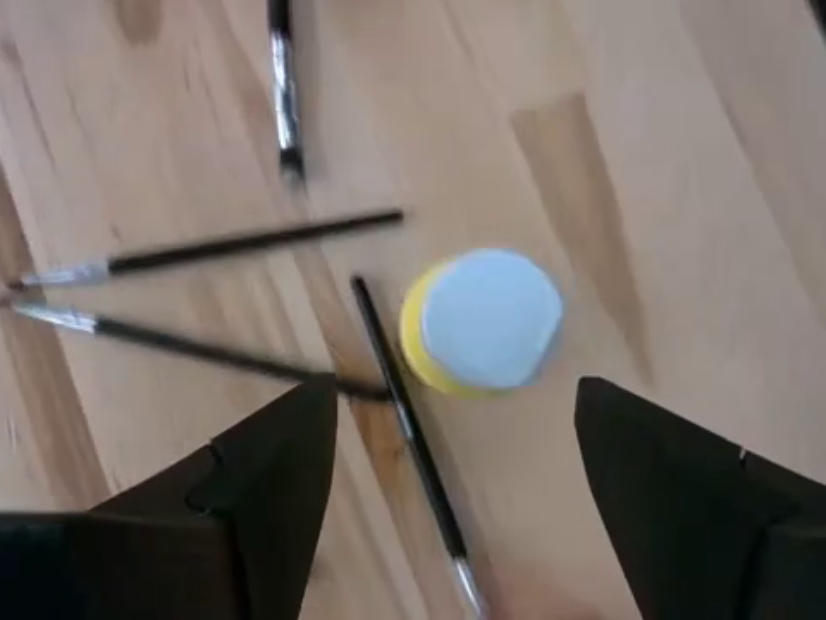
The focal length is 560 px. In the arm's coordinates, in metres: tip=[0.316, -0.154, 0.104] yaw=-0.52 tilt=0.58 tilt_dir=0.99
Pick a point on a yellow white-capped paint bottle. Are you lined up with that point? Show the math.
Yellow white-capped paint bottle: pixel (482, 310)
Going straight down, the gripper lands at: (427, 427)
Error right in the picture ≈ 0.005 m
Error up in the picture ≈ 0.019 m
Picture right, in the arm's axes = (cos(yaw), sin(yaw)) = (cos(-0.52), sin(-0.52)) = (0.868, -0.497)
Picture up, in the arm's axes = (-sin(yaw), cos(yaw)) = (0.497, 0.868)
Move = error right × picture right + error up × picture up = 0.005 × (0.868, -0.497) + 0.019 × (0.497, 0.868) = (0.014, 0.014) m
Goal = tip + move = (0.316, -0.154) + (0.014, 0.014) = (0.330, -0.140) m
Length of the move = √(0.014² + 0.014²) = 0.01980 m
Lined up (within 0.02 m)? 0.01980 < 0.02, so yes
